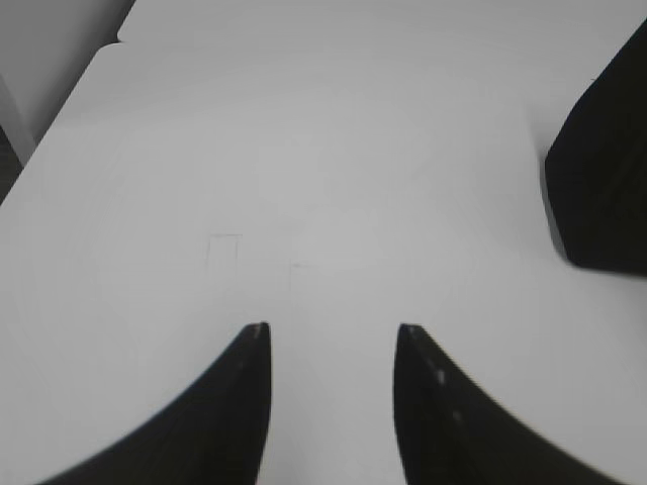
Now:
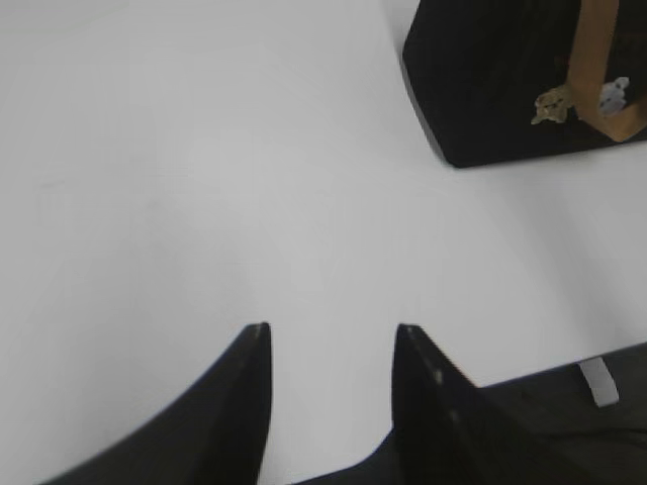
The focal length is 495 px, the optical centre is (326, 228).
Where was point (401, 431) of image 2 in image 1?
on the gripper
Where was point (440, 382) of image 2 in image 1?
on the gripper
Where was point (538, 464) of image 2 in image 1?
on the gripper
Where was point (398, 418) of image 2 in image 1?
on the gripper
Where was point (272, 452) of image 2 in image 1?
[372, 474]
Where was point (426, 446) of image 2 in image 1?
on the gripper
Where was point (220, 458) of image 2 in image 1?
on the gripper
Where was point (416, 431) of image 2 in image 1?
on the gripper
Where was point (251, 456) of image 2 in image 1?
on the gripper
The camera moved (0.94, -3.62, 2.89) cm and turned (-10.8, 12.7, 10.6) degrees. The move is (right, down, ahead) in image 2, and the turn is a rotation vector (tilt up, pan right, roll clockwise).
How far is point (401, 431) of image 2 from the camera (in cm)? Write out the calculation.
Same point in image 1: it moves with the camera, so can't triangulate
Estimated depth ≈ 10.8 cm
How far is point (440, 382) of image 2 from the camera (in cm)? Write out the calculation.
Same point in image 1: it moves with the camera, so can't triangulate
Estimated depth ≈ 9.0 cm
